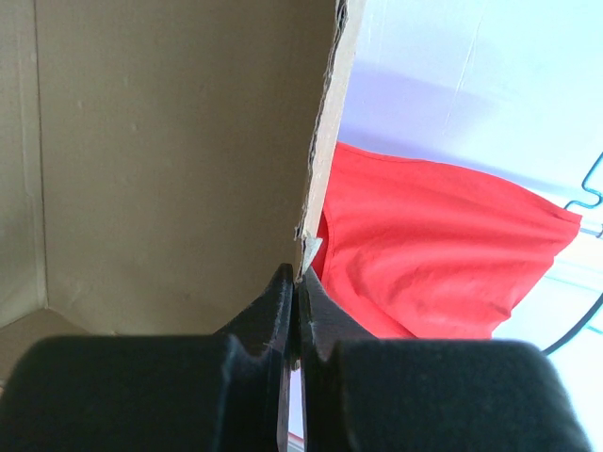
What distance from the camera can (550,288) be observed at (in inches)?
30.39

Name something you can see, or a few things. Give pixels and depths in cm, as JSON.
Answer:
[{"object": "red cloth", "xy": [425, 244], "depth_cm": 50.8}]

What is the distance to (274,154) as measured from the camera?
0.553 ft

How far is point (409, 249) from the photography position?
1.690ft

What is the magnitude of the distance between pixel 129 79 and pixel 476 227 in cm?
44.8

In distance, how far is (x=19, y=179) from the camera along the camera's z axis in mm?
220

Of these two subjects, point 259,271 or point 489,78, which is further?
point 489,78

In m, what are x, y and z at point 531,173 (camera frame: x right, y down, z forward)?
(0.412, -0.089, 0.643)

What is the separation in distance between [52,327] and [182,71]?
20.0cm

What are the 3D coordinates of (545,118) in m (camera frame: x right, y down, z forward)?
(0.383, -0.164, 0.563)

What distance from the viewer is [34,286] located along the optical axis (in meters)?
0.252

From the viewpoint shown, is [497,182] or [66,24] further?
[497,182]

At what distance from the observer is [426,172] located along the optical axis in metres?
0.498

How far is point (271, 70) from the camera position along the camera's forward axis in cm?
16.0

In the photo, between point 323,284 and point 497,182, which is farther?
point 323,284

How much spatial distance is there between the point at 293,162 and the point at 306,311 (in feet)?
0.278

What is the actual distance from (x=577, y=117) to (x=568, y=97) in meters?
0.038

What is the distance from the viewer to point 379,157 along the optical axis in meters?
0.518
